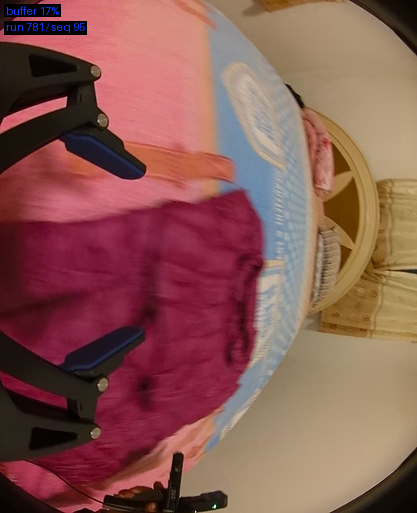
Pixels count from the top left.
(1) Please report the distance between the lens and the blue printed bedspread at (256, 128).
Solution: roughly 40.6 centimeters
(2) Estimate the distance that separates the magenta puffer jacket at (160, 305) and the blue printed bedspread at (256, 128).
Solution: roughly 45.8 centimeters
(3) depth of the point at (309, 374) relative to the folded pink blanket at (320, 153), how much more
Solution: roughly 54.2 centimeters
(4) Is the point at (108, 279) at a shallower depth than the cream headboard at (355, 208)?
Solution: yes
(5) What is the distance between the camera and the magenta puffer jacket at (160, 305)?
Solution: roughly 19.2 centimeters
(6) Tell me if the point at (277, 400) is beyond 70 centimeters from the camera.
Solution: yes
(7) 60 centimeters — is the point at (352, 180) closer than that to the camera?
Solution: no
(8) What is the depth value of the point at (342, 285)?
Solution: roughly 137.3 centimeters
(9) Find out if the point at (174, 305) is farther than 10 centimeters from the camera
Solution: yes
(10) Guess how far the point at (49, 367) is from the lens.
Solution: roughly 4.0 centimeters
